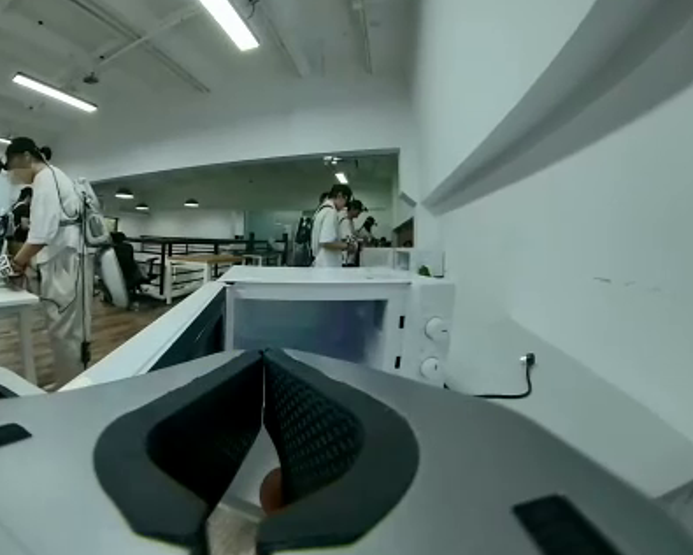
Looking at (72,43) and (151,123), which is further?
(151,123)

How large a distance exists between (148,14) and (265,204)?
11.873 feet

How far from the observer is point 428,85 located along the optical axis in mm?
1759

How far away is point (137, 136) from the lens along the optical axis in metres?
3.119

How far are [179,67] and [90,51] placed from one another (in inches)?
53.86

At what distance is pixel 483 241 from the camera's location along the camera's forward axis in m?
1.549

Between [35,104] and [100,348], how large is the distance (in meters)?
5.079

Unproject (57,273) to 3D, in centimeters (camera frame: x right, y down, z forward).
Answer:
(-149.6, 6.9, 89.3)

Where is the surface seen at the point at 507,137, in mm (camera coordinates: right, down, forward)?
(675, -508, 950)

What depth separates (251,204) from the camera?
183.81 inches

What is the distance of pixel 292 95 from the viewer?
2.805 meters

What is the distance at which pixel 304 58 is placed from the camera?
7.696ft

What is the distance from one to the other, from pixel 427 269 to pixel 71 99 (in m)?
4.468

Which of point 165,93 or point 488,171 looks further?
point 165,93

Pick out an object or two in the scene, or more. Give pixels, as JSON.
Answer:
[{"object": "microwave", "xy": [313, 320]}]

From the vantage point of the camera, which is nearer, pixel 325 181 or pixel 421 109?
pixel 421 109

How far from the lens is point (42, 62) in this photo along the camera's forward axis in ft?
4.239

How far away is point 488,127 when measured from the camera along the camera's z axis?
916 mm
